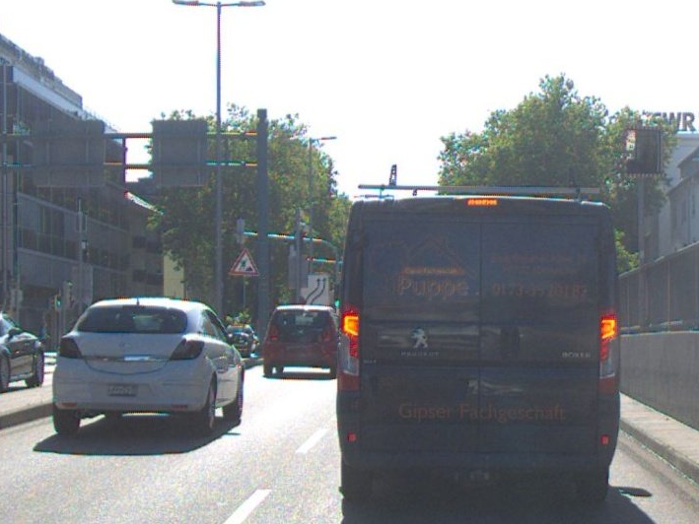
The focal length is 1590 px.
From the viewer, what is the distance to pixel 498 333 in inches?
430

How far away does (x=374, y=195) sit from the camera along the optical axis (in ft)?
40.3

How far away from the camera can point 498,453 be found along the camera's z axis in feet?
35.8

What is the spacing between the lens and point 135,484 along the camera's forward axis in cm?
1308

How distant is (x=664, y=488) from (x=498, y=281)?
280 cm

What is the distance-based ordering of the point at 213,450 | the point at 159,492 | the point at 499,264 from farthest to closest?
1. the point at 213,450
2. the point at 159,492
3. the point at 499,264

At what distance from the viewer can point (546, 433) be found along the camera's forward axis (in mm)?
10901

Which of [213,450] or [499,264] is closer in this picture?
[499,264]

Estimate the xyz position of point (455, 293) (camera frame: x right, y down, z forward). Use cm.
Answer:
(74, 20, 1099)

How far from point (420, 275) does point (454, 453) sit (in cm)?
120

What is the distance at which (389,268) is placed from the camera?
36.0 ft

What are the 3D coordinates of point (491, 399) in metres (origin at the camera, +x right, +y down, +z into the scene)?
(0.98, 0.90, 10.93)

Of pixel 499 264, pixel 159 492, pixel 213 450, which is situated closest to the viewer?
pixel 499 264

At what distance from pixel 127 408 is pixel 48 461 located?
1809 mm

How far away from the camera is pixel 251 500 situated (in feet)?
38.7

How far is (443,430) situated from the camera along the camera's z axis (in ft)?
36.0

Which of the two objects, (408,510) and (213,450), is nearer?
(408,510)

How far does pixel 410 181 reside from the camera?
37.3 feet

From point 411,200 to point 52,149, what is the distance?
135 ft

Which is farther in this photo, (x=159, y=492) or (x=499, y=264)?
(x=159, y=492)

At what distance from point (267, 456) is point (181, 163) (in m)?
36.0

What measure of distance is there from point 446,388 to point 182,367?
6058 mm

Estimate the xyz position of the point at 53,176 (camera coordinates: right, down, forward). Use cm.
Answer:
(-917, -254, 5085)
